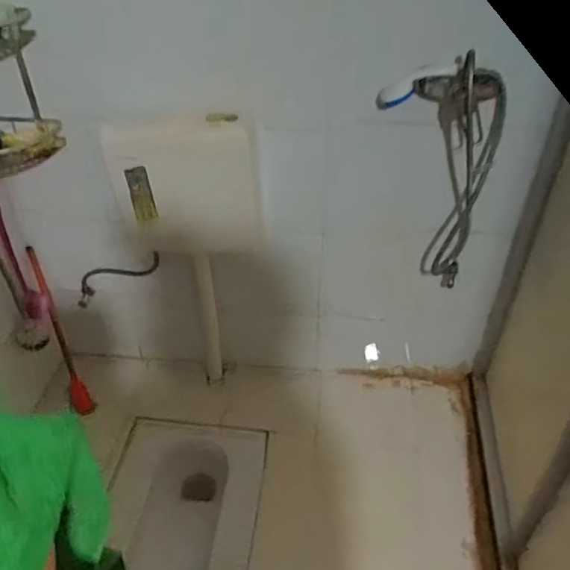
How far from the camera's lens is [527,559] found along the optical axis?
1.184 m

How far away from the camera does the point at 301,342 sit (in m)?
1.925

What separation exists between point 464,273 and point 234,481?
3.434ft

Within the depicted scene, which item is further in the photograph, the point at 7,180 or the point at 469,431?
the point at 469,431

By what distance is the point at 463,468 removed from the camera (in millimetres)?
1609

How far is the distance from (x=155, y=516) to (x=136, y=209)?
95.3 centimetres

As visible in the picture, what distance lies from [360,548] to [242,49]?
142.8 cm

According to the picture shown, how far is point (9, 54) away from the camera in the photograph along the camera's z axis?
128.0cm

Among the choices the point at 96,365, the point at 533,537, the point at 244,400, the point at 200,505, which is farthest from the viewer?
the point at 244,400

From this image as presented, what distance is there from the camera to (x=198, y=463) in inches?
65.13

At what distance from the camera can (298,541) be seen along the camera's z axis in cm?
181.4

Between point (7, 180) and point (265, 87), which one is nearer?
point (265, 87)

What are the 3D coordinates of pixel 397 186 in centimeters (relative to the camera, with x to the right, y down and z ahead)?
(30.3, -26.5, 152.1)

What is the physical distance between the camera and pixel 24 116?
137.0 cm

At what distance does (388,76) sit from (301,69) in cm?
27.0

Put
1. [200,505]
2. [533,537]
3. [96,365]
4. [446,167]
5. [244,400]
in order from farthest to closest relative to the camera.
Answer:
[244,400] → [96,365] → [200,505] → [446,167] → [533,537]

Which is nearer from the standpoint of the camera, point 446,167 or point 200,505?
point 446,167

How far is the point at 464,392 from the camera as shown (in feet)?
5.881

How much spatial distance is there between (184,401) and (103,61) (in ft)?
3.553

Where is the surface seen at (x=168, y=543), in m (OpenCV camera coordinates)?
(-0.352, 0.784, 1.706)

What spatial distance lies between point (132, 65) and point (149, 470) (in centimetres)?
117.2

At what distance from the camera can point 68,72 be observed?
4.503 feet

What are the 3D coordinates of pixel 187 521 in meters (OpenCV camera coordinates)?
(-0.290, 0.706, 1.678)
